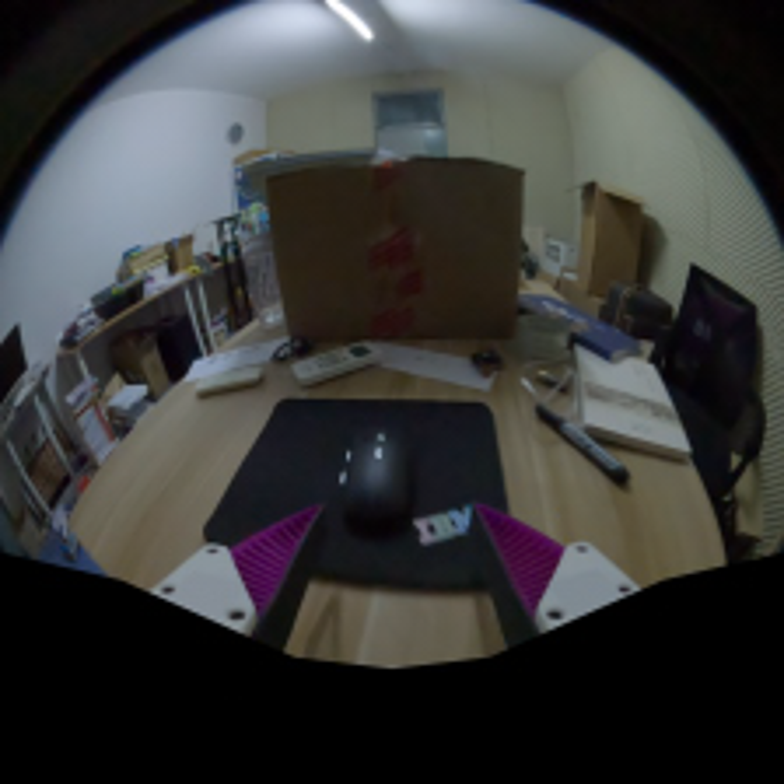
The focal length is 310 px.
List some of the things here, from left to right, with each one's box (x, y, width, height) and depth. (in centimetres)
1. cardboard box: [112, 329, 60, 70], 149.9 cm
2. cardboard box: [164, 234, 28, 39], 178.6 cm
3. white paper sheet: [186, 336, 101, 46], 50.5 cm
4. black mouse pad: [203, 399, 305, 193], 29.5 cm
5. cardboard box: [266, 158, 259, 182], 44.1 cm
6. white remote control: [290, 343, 92, 42], 45.6 cm
7. black computer mouse: [346, 427, 67, 109], 24.0 cm
8. white paper sheet: [374, 343, 120, 49], 44.3 cm
9. blue notebook: [518, 294, 122, 66], 44.3 cm
10. black remote control: [536, 402, 94, 81], 29.8 cm
11. cardboard box: [556, 273, 46, 45], 193.6 cm
12. white book: [574, 346, 116, 112], 32.1 cm
13. cardboard box: [578, 182, 66, 116], 130.1 cm

